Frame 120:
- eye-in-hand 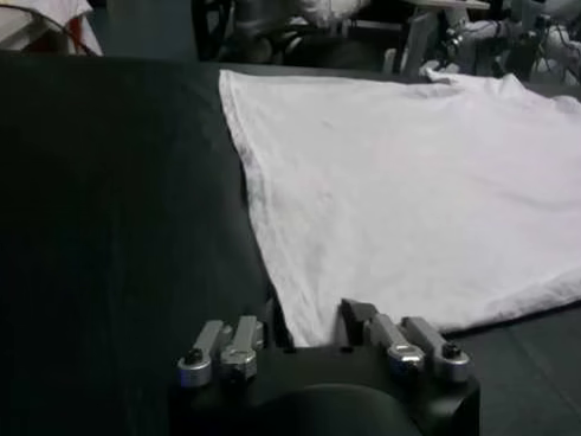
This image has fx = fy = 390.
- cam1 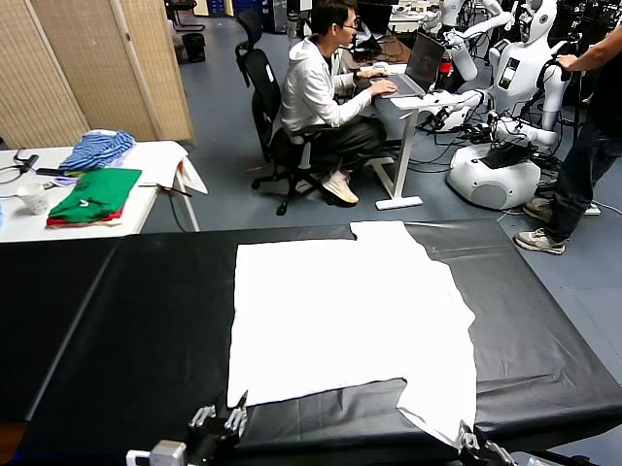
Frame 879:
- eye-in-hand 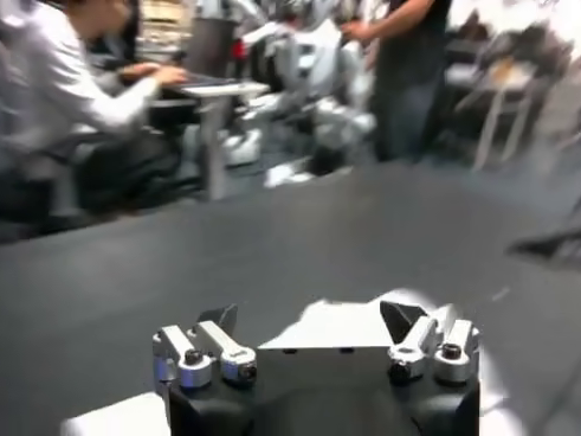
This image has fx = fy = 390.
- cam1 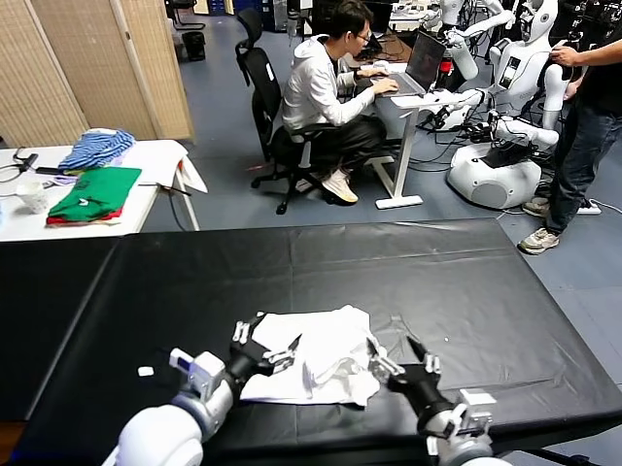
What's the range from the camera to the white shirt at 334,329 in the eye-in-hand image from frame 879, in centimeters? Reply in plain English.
From the look of it, the white shirt at 334,329 in the eye-in-hand image from frame 879 is 37.9 centimeters from the camera.
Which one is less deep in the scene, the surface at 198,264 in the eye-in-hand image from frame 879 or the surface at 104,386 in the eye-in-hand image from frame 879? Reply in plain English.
In the comparison between the surface at 198,264 in the eye-in-hand image from frame 879 and the surface at 104,386 in the eye-in-hand image from frame 879, the closer to the camera is the surface at 104,386 in the eye-in-hand image from frame 879.
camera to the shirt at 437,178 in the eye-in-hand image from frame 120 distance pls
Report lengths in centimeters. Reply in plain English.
Relative to the camera, the shirt at 437,178 in the eye-in-hand image from frame 120 sits at a depth of 36.4 centimeters.
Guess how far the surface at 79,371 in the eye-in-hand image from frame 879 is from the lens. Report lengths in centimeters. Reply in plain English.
The surface at 79,371 in the eye-in-hand image from frame 879 appears at a camera distance of 35.7 centimeters.
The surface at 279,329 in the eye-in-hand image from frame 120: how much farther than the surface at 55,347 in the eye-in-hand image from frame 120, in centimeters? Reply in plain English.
Relative to the surface at 55,347 in the eye-in-hand image from frame 120, the surface at 279,329 in the eye-in-hand image from frame 120 is further back by 4.3 centimeters.
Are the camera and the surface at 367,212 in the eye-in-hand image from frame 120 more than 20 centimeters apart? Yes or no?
yes
